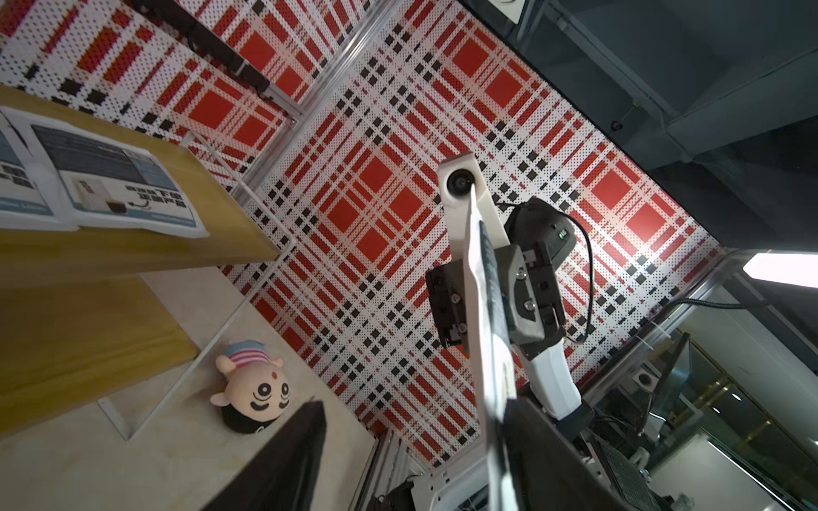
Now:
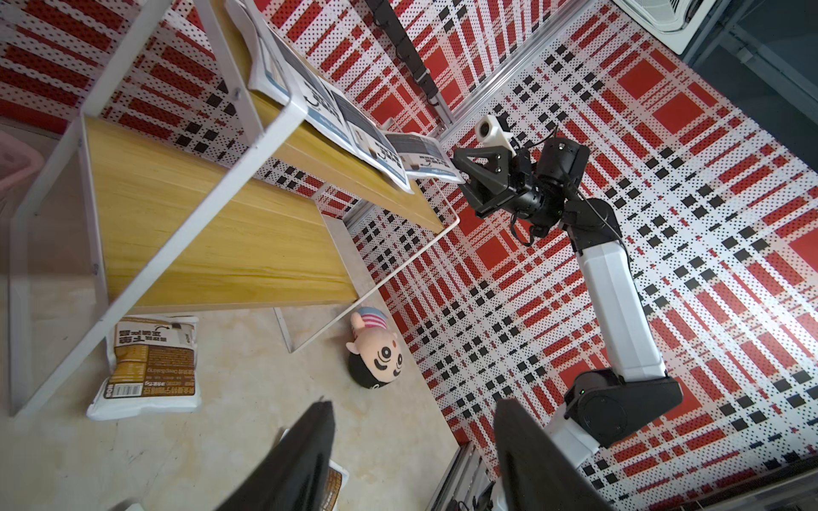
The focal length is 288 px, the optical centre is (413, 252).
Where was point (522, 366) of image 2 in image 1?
[419, 344]
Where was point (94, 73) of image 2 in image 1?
out of view
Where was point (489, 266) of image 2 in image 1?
[372, 258]
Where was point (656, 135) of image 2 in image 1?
[491, 110]
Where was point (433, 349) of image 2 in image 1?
[335, 354]
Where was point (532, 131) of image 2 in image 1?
[386, 115]
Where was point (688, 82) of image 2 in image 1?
[507, 59]
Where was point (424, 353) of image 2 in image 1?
[326, 361]
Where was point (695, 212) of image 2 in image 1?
[529, 176]
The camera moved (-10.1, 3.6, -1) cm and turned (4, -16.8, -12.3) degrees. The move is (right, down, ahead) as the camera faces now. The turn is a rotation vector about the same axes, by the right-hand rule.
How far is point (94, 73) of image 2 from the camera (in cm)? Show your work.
Same point in image 1: out of view, so can't triangulate
Estimated depth ≈ 40.2 cm
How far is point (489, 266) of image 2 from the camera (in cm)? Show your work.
Same point in image 1: (372, 258)
Lens distortion: small
Corrected for the turn = (372, 258) rotated by (-4, 16.8, 12.3) degrees = (454, 278)
Shift in x = 454 - 489 = -35 px
Pixels from centre = 454 - 413 = 41 px
Depth = (focal length · move right - pixels from centre · move ahead) / shift = (288 · (-10.1) - 41 · (-1)) / (-35) = (-2908.8 - (-41)) / (-35) = -2867.8 / (-35) = 81.9 cm
